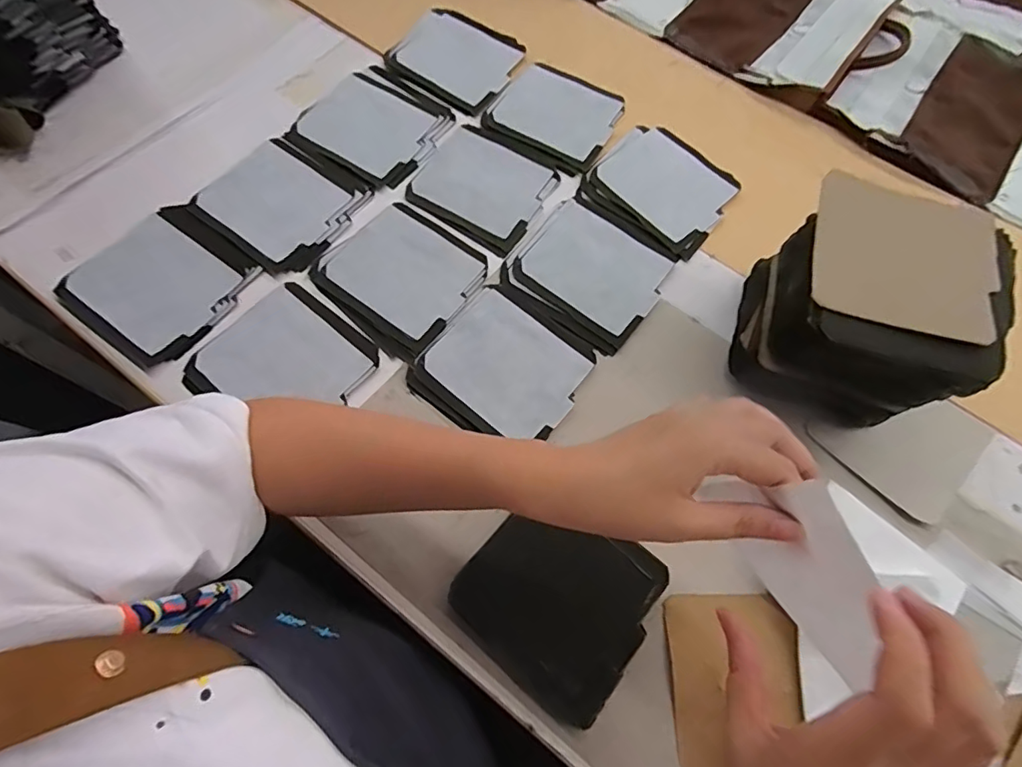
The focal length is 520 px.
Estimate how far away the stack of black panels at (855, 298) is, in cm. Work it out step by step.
Edge pixels: (742, 287), (1007, 359)
Physical span ≈ 23.0 cm
Apparent span = √((1007 − 742)² + (359 − 287)²) = 275 px
Depth = focal length × physical span ÷ apparent span = 520 × 23.0 ÷ 275 = 43.5 cm
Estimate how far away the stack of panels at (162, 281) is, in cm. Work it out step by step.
Edge pixels: (96, 253), (203, 337)
Physical span ≈ 12.9 cm
Apparent span = √((203 − 96)² + (337 − 253)²) = 136 px
Depth = focal length × physical span ÷ apparent span = 520 × 12.9 ÷ 136 = 49.3 cm
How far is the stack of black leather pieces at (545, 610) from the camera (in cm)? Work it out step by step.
Edge pixels: (474, 554), (634, 655)
Physical span ≈ 14.5 cm
Apparent span = √((634 − 474)² + (655 − 554)²) = 189 px
Depth = focal length × physical span ÷ apparent span = 520 × 14.5 ÷ 189 = 39.9 cm
